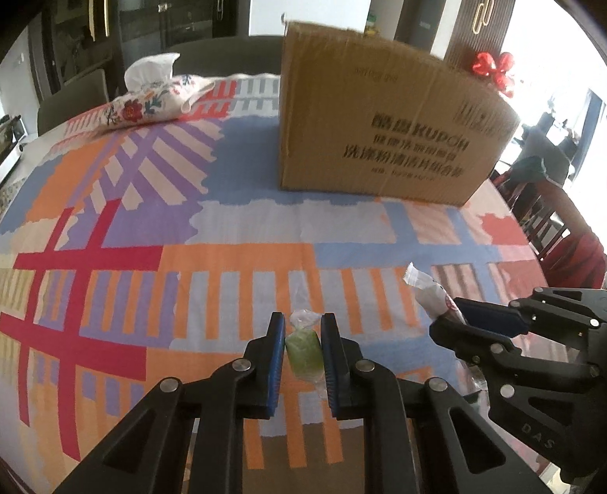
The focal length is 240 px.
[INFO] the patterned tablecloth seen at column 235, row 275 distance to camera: 17.3 centimetres
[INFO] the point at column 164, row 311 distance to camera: 14.9 centimetres
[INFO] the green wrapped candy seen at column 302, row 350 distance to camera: 11.2 centimetres
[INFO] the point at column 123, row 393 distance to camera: 10.8 centimetres
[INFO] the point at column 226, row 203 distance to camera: 21.2 centimetres
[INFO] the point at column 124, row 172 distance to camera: 23.1 centimetres
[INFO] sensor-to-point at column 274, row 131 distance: 29.7 centimetres
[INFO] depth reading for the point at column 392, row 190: 23.3 centimetres
